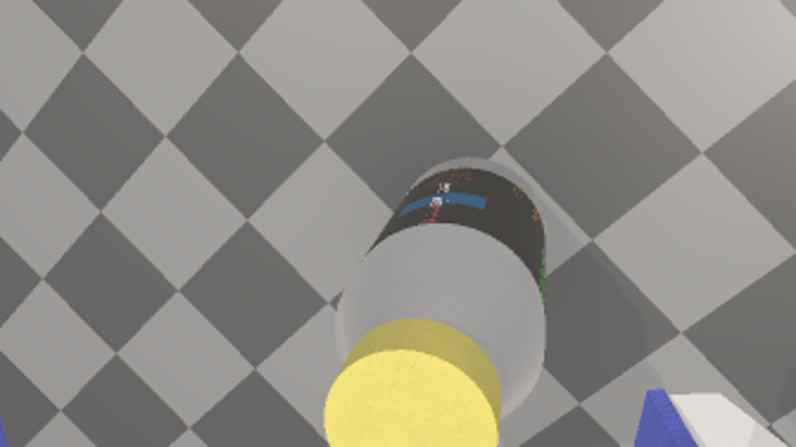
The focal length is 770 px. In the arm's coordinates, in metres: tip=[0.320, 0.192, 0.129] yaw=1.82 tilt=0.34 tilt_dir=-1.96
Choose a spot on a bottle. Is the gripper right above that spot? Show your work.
Bottle: pixel (440, 334)
Where the gripper would land: (410, 258)
Gap right in the picture ≈ 0.009 m
Gap up in the picture ≈ -0.005 m
Picture right, in the arm's axes = (cos(yaw), sin(yaw)) = (cos(1.82), sin(1.82)) = (-0.247, 0.969)
Picture up, in the arm's axes = (-sin(yaw), cos(yaw)) = (-0.969, -0.247)
Move = gap right · picture right + gap up · picture up = 0.009 · (-0.247, 0.969) + (-0.005) · (-0.969, -0.247) = (0.003, 0.010) m
New position = tip + move = (0.320, 0.192) + (0.003, 0.010) = (0.323, 0.202) m
Distance to move = √(0.003² + 0.010²) = 0.010 m
Lined up (within 0.02 m)? 0.010 < 0.02, so yes
